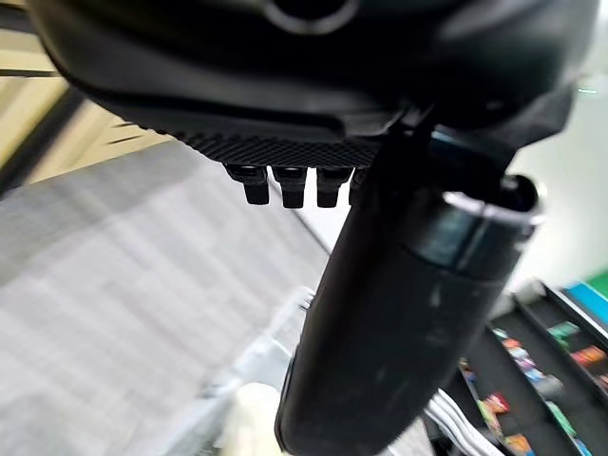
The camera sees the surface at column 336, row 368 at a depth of 7 cm.
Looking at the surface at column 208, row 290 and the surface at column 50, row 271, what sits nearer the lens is the surface at column 50, row 271.
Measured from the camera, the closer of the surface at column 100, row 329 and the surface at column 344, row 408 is the surface at column 344, row 408.
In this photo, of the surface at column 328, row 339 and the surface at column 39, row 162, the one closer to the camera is the surface at column 328, row 339.
